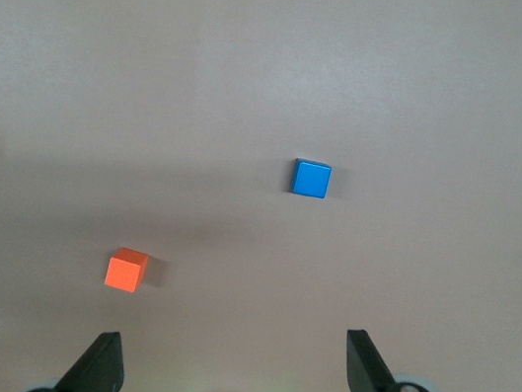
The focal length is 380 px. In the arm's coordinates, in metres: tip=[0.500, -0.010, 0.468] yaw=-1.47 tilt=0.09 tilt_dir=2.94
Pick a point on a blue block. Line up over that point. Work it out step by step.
Blue block: pixel (311, 179)
Spot straight below the gripper: (257, 177)
Error right in the image ≈ 0.083 m
Error up in the image ≈ 0.004 m
Image right, in the arm's axes = (cos(yaw), sin(yaw)) = (cos(-1.47), sin(-1.47)) = (0.101, -0.995)
Image up, in the arm's axes = (-sin(yaw), cos(yaw)) = (0.995, 0.101)
Move = error right × image right + error up × image up = 0.083 × (0.101, -0.995) + 0.004 × (0.995, 0.101) = (0.012, -0.082) m
Target = tip + move = (0.500, -0.010) + (0.012, -0.082) = (0.512, -0.092) m
Length of the move = √(0.012² + (-0.082)²) = 0.083 m
Lined up to begin with (within 0.02 m)? 0.083 ≥ 0.02, so no
